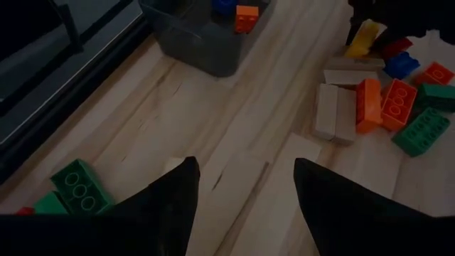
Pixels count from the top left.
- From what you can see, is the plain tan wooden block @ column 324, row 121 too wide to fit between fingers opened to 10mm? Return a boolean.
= true
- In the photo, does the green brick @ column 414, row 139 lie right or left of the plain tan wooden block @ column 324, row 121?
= right
